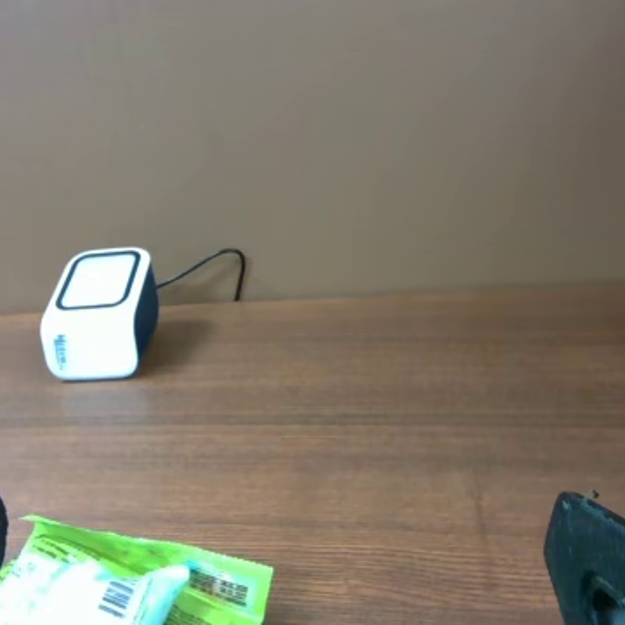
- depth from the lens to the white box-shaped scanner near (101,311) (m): 0.501
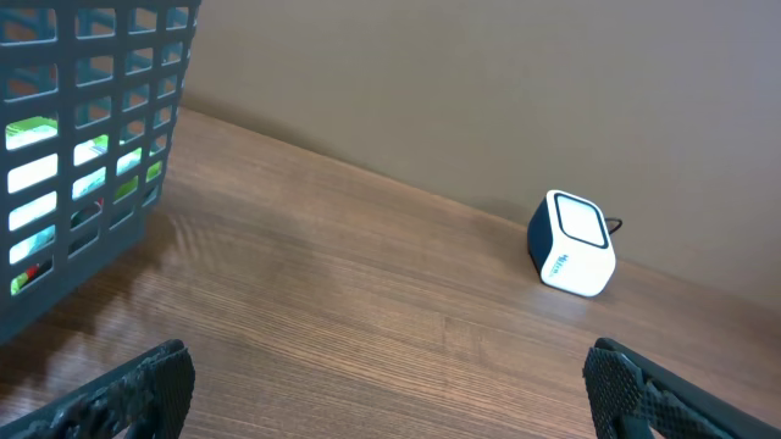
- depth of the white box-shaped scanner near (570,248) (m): 0.483
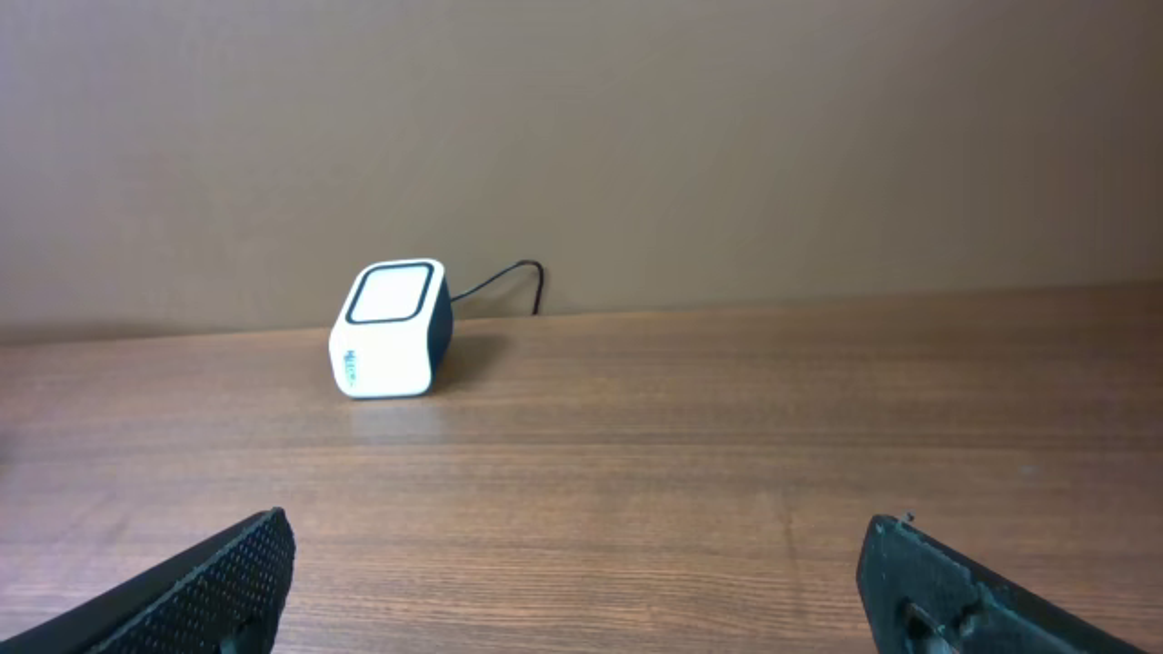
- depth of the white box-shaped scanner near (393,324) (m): 0.504
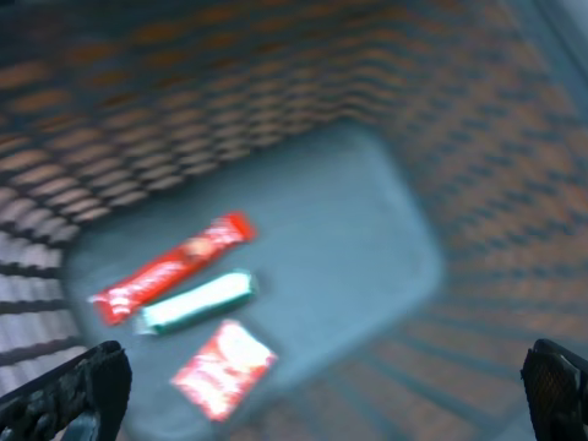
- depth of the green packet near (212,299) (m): 0.361
